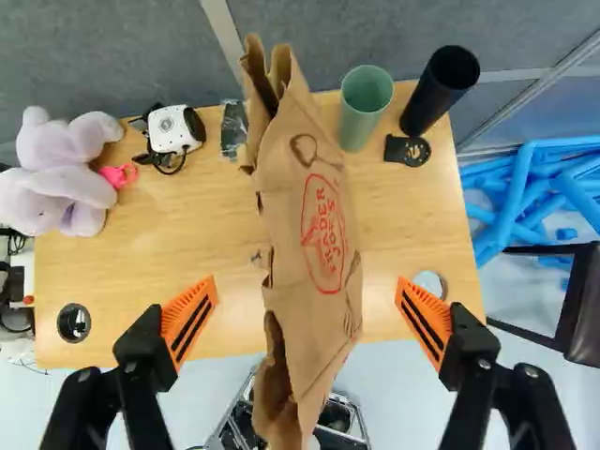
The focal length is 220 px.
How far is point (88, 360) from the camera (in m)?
0.509
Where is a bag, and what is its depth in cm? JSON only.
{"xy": [292, 158], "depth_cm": 26.9}
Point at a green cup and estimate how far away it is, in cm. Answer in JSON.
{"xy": [367, 86], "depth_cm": 41.5}
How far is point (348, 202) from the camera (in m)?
0.482
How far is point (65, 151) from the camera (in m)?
0.456
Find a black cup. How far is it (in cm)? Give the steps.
Pixel: (451, 74)
Edges: (421, 76), (451, 106)
Apparent size = sqrt((451 - 421)**2 + (106 - 76)**2) = 42 px
Physical size ~ 7.6 cm
Depth = focal length * physical size / apparent size = 220 * 7.6 / 42 = 39.8 cm
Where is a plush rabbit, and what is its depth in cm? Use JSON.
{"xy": [52, 175], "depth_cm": 40.6}
